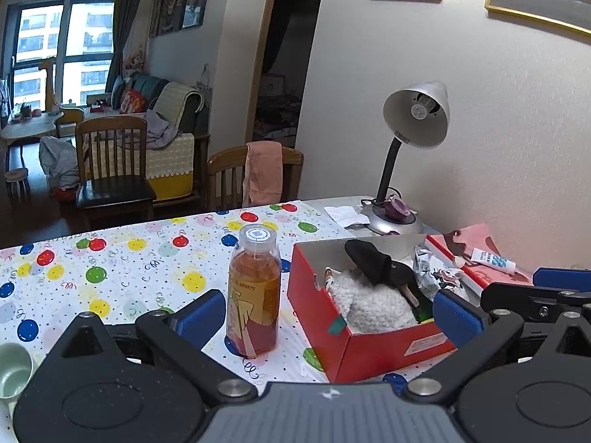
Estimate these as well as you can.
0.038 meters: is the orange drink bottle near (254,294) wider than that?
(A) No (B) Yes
B
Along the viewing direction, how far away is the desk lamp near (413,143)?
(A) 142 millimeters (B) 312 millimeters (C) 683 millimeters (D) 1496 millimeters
C
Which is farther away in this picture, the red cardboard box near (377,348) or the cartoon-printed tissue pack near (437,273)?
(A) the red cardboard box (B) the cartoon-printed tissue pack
B
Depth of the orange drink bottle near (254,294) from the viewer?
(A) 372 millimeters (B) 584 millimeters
A
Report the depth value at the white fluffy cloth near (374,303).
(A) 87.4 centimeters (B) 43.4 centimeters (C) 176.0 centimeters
B
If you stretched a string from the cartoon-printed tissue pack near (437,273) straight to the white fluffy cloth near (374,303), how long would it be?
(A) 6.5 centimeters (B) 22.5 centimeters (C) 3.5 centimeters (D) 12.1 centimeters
D
